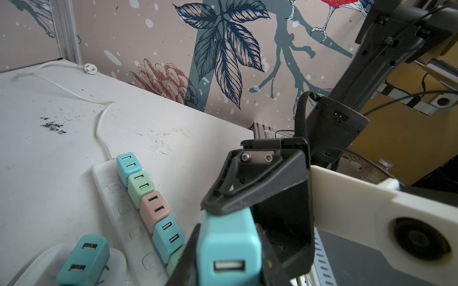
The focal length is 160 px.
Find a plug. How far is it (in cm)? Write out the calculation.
Position in the image: (229, 245)
Opposite edges: (196, 246), (261, 246)
Size in the image = 261 - 196 = 65 px
True size ≈ 2.6 cm
Depth = focal length · true size / size in the image = 160 · 2.6 / 65 = 6.4 cm
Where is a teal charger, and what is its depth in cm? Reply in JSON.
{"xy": [84, 260], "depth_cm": 16.3}
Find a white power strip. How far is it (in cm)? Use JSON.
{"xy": [109, 188], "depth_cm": 26.4}
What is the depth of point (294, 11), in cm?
46.7
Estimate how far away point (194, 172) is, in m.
0.388
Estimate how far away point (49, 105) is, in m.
0.382
